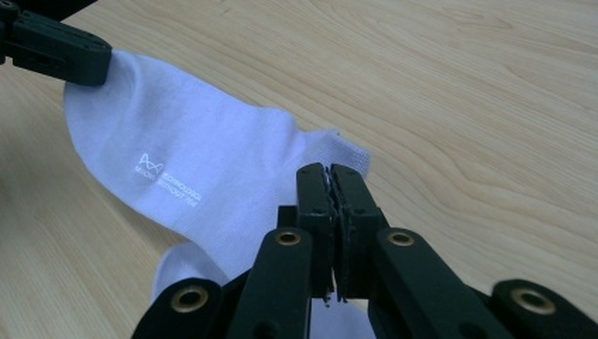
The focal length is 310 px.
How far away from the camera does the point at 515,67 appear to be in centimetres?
23.3

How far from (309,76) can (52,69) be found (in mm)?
169

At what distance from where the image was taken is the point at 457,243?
168mm

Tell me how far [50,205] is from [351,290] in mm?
234

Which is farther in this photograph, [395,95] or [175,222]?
[395,95]

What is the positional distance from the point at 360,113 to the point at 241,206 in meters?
0.13

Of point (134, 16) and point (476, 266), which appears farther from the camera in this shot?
point (134, 16)

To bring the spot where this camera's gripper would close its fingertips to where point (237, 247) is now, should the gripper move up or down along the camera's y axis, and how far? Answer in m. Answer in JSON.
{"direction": "down", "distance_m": 0.025}

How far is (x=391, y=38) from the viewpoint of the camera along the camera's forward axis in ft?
0.88

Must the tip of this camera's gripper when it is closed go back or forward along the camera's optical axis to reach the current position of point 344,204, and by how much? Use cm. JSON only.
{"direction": "back", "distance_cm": 2.9}

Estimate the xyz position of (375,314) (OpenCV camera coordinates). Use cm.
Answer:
(1.8, 3.4, 7.2)

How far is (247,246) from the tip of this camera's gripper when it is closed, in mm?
40

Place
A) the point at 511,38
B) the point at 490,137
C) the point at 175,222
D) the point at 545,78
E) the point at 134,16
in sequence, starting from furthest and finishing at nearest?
1. the point at 134,16
2. the point at 511,38
3. the point at 545,78
4. the point at 490,137
5. the point at 175,222

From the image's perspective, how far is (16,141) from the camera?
0.26 metres

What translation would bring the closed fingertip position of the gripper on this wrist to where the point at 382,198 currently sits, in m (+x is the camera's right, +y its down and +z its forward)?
(0.043, 0.011, 0.076)

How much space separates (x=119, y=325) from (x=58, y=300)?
0.147 feet

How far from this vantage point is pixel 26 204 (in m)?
0.22

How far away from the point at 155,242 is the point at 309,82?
16.3 centimetres

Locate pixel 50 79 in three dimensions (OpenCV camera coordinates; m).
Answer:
(-0.242, -0.087, 0.296)

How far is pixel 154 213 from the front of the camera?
0.527 ft

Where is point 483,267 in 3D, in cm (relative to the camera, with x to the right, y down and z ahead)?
(9.7, 5.2, 16.0)

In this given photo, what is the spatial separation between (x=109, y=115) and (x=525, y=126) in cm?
26.0

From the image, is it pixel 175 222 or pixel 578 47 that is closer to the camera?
pixel 175 222

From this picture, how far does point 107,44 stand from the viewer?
170 mm

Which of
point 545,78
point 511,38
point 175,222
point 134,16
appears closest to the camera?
point 175,222

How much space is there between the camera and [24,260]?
0.19 meters

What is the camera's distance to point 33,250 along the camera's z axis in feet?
0.65
